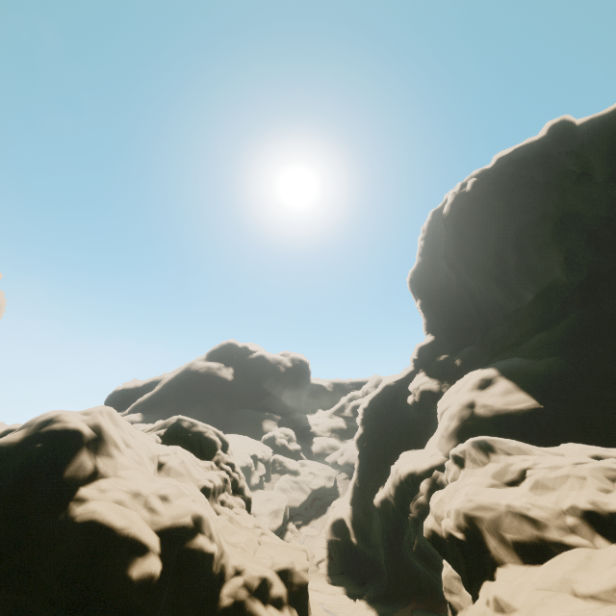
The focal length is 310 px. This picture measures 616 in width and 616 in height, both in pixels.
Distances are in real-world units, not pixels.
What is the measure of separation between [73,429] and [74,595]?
11.5 feet

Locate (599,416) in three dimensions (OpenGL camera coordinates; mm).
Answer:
(17444, -6487, -18453)

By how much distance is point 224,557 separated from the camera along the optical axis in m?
9.36

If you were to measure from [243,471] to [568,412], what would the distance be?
134ft

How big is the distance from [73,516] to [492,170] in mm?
44201

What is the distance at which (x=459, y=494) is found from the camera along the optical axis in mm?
13180

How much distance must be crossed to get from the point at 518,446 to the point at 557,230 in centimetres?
2554

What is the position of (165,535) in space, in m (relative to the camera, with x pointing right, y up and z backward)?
(-3.66, -5.83, -7.89)

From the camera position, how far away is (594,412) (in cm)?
1861

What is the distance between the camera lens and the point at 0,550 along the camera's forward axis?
6418mm

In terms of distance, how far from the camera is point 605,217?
29.3 metres

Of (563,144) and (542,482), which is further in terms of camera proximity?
(563,144)

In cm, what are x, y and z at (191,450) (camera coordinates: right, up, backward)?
(-569, -695, -1498)

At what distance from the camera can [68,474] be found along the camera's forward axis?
7.62 metres

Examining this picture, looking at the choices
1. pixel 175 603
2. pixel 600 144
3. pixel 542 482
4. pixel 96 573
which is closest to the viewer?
pixel 96 573

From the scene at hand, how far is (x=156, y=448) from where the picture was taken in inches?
447

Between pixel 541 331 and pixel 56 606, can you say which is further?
pixel 541 331

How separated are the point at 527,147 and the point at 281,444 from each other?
6239 centimetres

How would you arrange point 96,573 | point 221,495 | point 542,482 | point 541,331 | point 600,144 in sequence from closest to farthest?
point 96,573 → point 542,482 → point 221,495 → point 541,331 → point 600,144

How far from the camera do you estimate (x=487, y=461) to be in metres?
14.1

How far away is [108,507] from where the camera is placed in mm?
7285

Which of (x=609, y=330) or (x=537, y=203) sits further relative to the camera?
(x=537, y=203)

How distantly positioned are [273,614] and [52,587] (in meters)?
5.89
